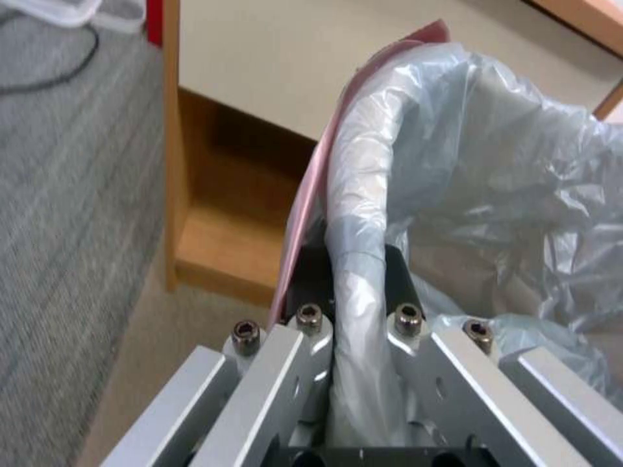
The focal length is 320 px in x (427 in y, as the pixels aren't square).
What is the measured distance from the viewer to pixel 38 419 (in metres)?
0.36

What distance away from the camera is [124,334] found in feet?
1.41

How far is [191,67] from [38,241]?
35.8 cm

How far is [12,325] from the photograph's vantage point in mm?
393

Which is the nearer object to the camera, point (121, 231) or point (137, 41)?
point (121, 231)

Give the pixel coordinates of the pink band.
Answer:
[312, 188]

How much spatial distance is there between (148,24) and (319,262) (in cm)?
82.7

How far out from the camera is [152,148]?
23.82 inches

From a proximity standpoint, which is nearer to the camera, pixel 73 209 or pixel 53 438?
pixel 53 438

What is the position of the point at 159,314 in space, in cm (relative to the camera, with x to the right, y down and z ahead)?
(-22.2, 9.0, 45.7)

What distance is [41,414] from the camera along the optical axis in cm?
36.1

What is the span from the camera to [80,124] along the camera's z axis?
1.884 feet

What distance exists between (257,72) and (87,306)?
1.167 feet

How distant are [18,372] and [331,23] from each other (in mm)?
458

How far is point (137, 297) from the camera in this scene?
46.1cm

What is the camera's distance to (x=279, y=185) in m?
0.57

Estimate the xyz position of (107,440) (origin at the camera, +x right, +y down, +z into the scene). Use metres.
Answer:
(-0.240, 0.183, 0.367)

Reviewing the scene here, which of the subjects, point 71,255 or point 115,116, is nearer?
point 71,255
